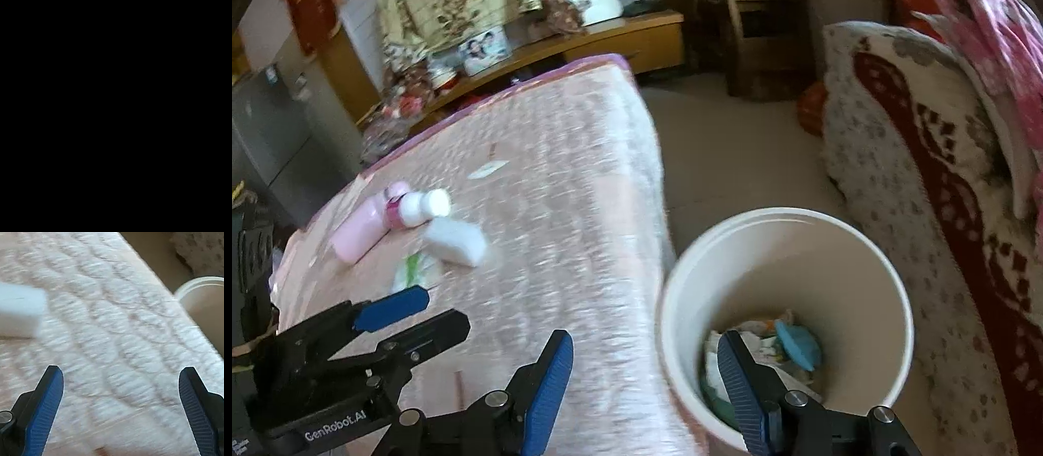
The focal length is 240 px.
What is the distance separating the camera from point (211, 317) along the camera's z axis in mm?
485

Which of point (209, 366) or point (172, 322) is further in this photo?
point (172, 322)

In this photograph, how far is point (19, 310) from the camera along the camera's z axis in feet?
0.576

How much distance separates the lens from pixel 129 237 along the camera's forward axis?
3.503 ft

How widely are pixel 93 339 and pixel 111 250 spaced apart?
0.443ft

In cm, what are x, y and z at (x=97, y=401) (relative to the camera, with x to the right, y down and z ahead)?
(-1.1, 4.5, 18.4)

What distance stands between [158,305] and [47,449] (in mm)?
173

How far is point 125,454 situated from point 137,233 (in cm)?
112.3

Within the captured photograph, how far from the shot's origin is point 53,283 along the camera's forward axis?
0.800ft

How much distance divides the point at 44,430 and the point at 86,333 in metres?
0.132

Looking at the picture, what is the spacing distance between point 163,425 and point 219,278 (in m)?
0.338

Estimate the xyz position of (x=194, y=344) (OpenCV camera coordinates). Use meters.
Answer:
(0.079, 0.001, 0.224)

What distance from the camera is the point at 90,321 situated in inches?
8.80

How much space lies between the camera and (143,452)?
16.5cm

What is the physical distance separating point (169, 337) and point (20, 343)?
137 millimetres

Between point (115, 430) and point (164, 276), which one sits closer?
point (115, 430)

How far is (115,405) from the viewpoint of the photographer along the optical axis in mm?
184

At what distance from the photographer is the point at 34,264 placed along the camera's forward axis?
257mm

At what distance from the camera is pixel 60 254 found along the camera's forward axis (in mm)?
271

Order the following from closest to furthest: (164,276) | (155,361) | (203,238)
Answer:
(155,361) < (203,238) < (164,276)

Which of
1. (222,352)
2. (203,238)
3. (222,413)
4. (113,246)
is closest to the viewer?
(222,413)

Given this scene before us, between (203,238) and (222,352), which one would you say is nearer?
(222,352)

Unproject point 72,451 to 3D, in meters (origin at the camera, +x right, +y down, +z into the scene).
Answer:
(-0.029, 0.079, 0.160)
